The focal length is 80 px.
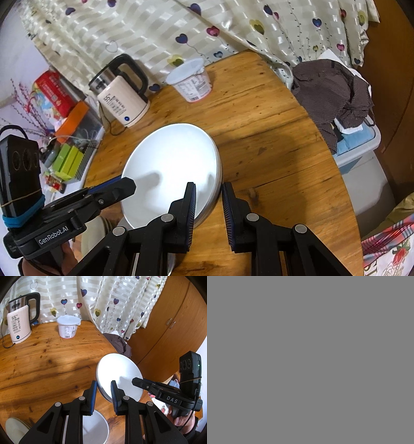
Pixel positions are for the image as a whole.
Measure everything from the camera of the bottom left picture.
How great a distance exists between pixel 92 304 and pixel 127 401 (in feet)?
1.836

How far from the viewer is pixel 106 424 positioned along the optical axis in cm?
13.8

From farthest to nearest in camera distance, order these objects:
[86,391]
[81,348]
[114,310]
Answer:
[114,310] > [81,348] > [86,391]

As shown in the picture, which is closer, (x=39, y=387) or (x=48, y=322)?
(x=39, y=387)

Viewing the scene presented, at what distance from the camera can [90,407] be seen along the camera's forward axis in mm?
71

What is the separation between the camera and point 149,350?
2.696 feet

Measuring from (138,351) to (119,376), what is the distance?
0.895 m

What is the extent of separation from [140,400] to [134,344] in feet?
2.756

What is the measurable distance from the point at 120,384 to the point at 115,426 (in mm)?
149

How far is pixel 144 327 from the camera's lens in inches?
30.89

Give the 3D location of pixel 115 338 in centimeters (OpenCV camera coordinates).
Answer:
(13.2, -24.1, 76.6)

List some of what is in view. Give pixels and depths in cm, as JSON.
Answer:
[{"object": "counter", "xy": [45, 360], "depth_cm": 24.2}]

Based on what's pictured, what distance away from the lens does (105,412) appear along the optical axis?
20.7cm

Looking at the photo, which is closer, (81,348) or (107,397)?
(107,397)

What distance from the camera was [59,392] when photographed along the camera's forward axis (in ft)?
0.656

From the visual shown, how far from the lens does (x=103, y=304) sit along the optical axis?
0.494 m

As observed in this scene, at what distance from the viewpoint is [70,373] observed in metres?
0.251

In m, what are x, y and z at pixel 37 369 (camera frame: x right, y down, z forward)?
(-0.229, 0.023, 0.209)
